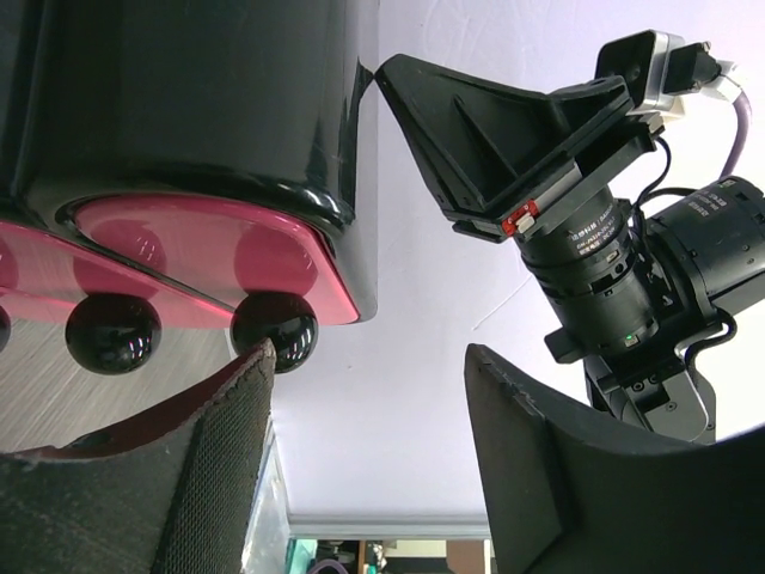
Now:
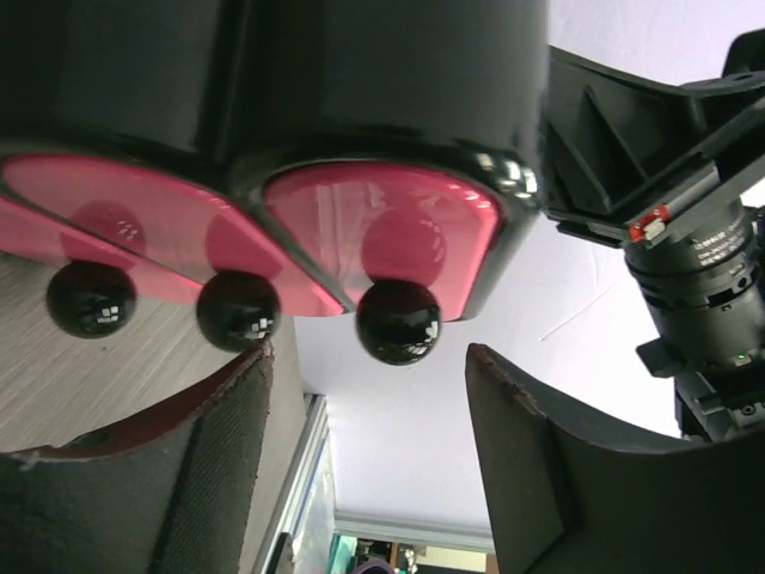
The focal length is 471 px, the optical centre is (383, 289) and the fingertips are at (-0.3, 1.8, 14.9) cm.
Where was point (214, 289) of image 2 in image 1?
[84, 313]
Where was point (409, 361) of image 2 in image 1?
[292, 367]
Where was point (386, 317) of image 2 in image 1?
[260, 327]
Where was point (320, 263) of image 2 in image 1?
[186, 282]
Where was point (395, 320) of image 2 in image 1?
[271, 329]
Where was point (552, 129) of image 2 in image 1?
[426, 136]
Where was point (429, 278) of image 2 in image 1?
[304, 287]
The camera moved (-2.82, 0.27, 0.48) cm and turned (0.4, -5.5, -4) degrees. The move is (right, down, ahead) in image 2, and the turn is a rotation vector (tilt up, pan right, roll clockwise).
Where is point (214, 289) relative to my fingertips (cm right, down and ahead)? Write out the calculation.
Same point in image 1: (84, 313)
Lens distortion: small
Without the rotation = (84, 313) rotated by (-0.4, 5.5, 4) degrees = (143, 297)
Disparity in x = 143 - 214 = -71 px
Pixels from centre = 143 - 383 = -240 px
Depth = (focal length * move right - pixels from centre * move ahead) / disparity = (471 * (-2.82) - (-240) * 0.48) / (-71) = (-1328.22 - (-115.2)) / (-71) = -1213.02 / (-71) = 17.1 cm
Right of the camera = (x - centre x) * depth / focal length = (214 - 383) * 17.1 / 471 = -6.1 cm
Down from the camera = (y - centre y) * depth / focal length = (289 - 289) * 17.1 / 471 = 0.0 cm
From the fingertips = (right, down, depth) - fingertips = (-6.1, 0.0, 17.1) - (-0.3, 1.8, 14.9) = (-5.8, -1.8, 2.2) cm
If I closed now, would that point be between the fingertips? no
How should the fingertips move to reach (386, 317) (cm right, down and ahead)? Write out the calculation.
Same point in image 1: (260, 327)
Lens distortion: small
Without the rotation = (260, 327) rotated by (-0.4, 5.5, 4) degrees = (305, 323)
Disparity in x = 305 - 386 = -81 px
Pixels from centre = 305 - 383 = -78 px
Depth = (focal length * move right - pixels from centre * move ahead) / disparity = (471 * (-2.82) - (-78) * 0.48) / (-81) = (-1328.22 - (-37.44)) / (-81) = -1290.78 / (-81) = 15.9 cm
Right of the camera = (x - centre x) * depth / focal length = (386 - 383) * 15.9 / 471 = 0.1 cm
Down from the camera = (y - centre y) * depth / focal length = (317 - 289) * 15.9 / 471 = 0.9 cm
From the fingertips = (right, down, depth) - fingertips = (0.1, 0.9, 15.9) - (-0.3, 1.8, 14.9) = (0.4, -0.9, 1.0) cm
If I closed now, would that point be between the fingertips? maybe
